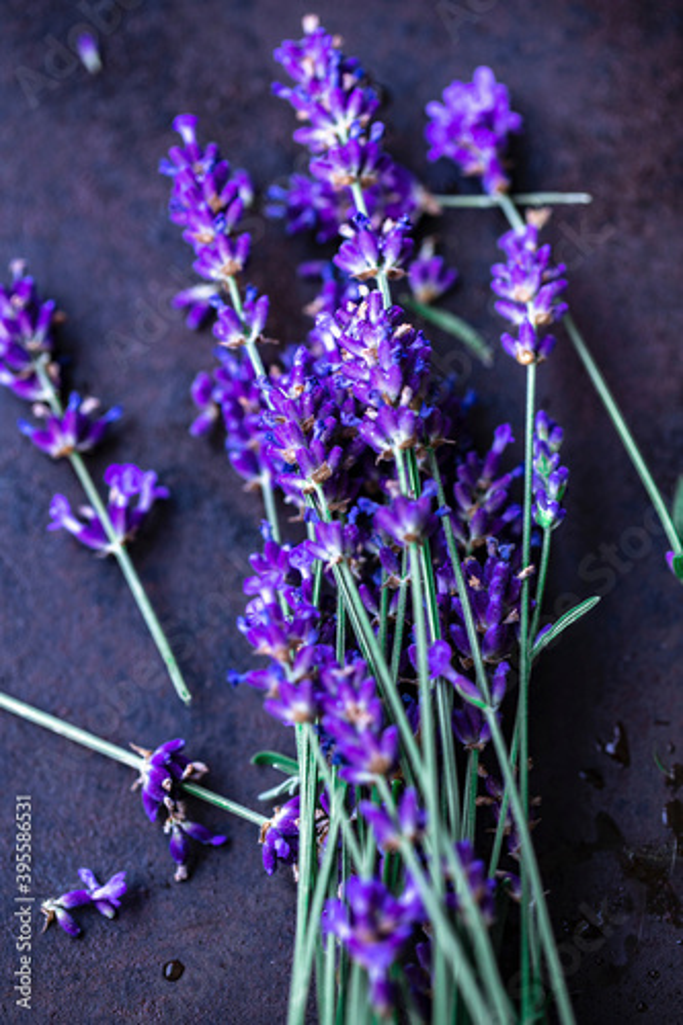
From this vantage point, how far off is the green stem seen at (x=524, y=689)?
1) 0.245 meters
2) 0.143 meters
1)
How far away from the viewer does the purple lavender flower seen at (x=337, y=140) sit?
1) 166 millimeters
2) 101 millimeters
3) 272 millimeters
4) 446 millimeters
3)
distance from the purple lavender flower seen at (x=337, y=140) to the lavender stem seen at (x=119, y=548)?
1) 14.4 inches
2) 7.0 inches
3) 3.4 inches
3)
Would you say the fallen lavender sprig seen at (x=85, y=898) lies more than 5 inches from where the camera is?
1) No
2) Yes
2)
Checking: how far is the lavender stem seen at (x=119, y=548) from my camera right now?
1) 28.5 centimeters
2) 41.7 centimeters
1)
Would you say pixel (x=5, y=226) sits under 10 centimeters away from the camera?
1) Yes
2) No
2)
